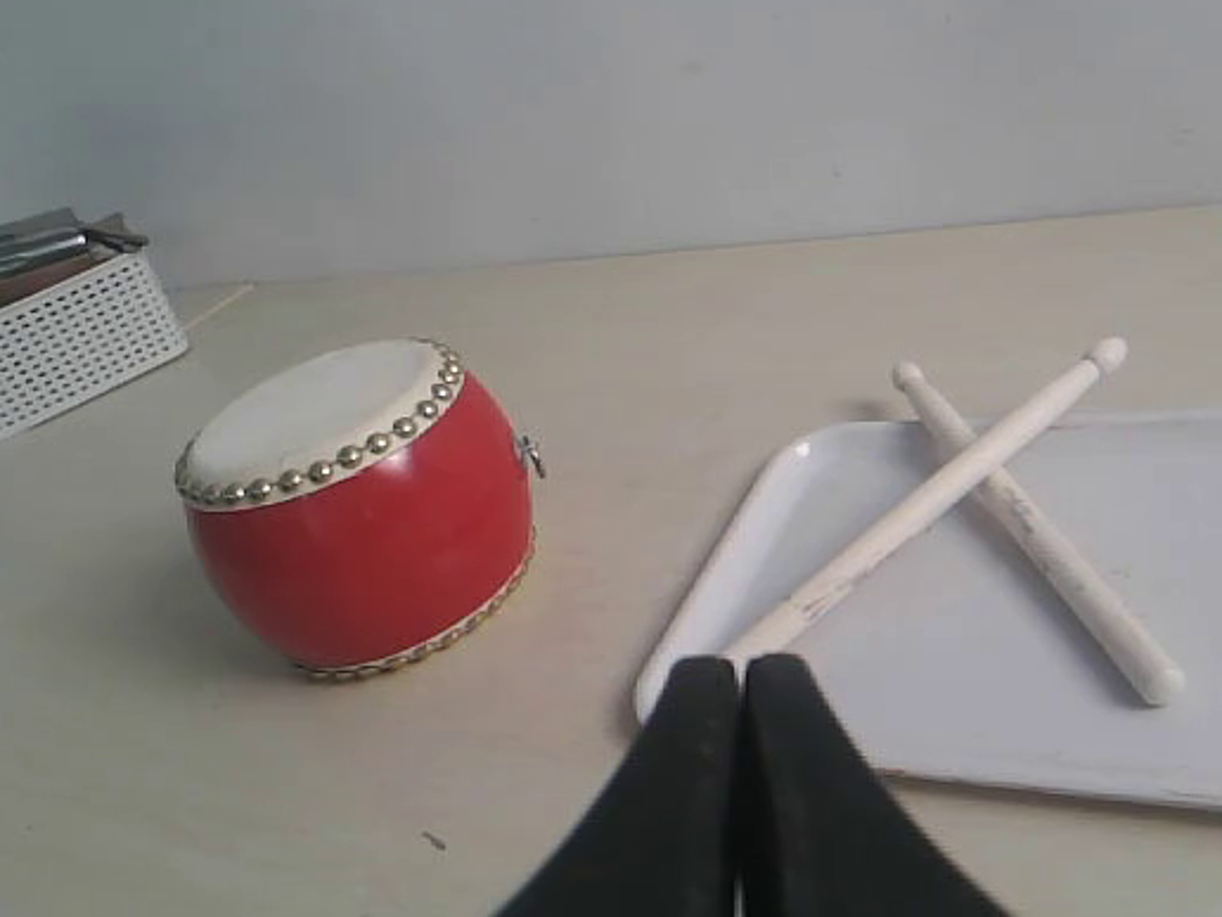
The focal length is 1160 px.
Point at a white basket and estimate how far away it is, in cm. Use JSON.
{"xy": [84, 335], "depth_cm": 89.5}
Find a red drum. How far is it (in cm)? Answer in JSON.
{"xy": [351, 494], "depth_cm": 43.9}
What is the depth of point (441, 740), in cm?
44.8
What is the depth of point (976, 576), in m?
0.437
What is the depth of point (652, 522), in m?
0.535
